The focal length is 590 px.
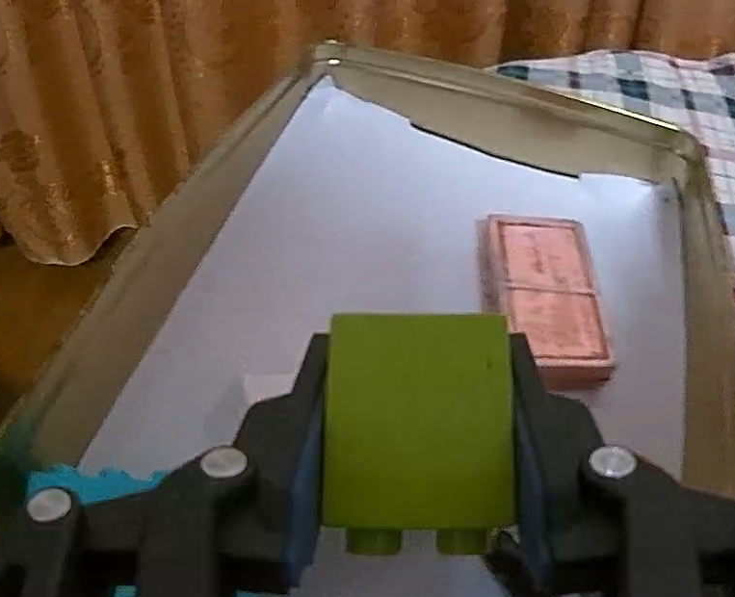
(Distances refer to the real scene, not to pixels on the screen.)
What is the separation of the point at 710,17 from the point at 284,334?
0.518 meters

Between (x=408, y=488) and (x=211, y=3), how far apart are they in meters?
0.625

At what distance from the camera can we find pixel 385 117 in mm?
287

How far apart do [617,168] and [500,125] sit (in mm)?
63

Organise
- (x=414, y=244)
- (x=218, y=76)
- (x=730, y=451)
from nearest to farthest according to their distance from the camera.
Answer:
(x=730, y=451) → (x=414, y=244) → (x=218, y=76)

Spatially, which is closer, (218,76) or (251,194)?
(251,194)

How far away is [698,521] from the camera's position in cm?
7.1

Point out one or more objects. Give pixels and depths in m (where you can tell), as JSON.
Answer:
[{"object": "white-lined metal tray", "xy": [511, 99], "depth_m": 0.265}, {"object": "green toy block", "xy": [418, 413], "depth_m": 0.098}, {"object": "pink box", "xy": [544, 300], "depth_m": 0.212}, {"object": "blue block", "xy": [115, 484]}]

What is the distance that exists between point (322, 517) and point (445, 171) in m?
0.209

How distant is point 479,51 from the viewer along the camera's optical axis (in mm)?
552

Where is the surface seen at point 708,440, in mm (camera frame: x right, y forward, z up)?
(109, 167, -51)

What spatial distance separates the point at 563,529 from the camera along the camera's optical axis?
0.244ft

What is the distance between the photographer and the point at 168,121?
0.740 meters

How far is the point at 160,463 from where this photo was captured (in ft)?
0.598

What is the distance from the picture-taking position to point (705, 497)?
75 mm

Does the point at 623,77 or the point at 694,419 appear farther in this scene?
the point at 623,77

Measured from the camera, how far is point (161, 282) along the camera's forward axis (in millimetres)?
204

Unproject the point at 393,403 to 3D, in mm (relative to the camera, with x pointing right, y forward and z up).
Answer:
(4, 99, -18)
